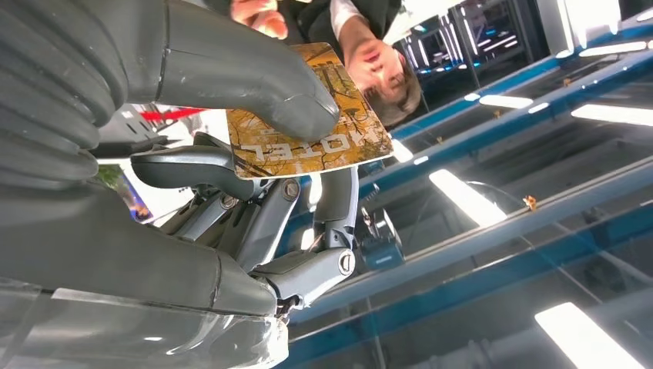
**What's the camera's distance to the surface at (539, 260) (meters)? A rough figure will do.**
2.3m

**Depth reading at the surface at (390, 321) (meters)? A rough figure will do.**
2.4m

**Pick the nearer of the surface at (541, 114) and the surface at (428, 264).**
the surface at (428, 264)

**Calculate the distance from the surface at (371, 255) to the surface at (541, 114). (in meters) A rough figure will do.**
3.0m

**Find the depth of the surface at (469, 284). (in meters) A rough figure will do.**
2.4m

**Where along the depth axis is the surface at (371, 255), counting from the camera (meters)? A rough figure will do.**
2.4m

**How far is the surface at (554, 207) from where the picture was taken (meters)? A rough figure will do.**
2.4m

